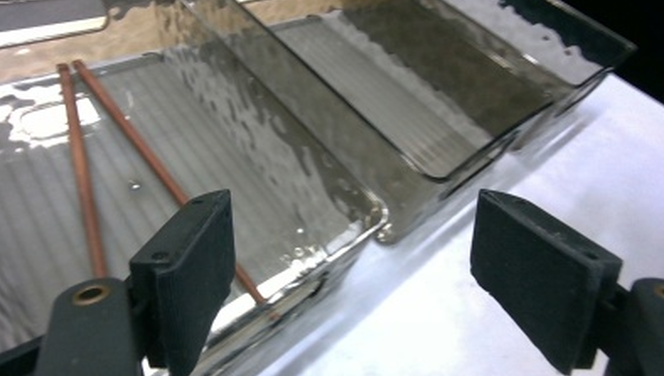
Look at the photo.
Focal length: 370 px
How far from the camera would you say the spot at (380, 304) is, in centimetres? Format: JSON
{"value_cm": 22.5}
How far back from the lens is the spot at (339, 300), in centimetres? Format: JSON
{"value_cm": 22.0}
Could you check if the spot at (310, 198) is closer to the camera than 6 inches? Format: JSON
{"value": false}
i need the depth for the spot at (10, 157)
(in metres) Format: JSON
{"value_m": 0.225}
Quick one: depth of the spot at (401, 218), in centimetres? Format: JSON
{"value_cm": 22.4}
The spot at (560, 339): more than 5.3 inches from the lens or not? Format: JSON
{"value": false}
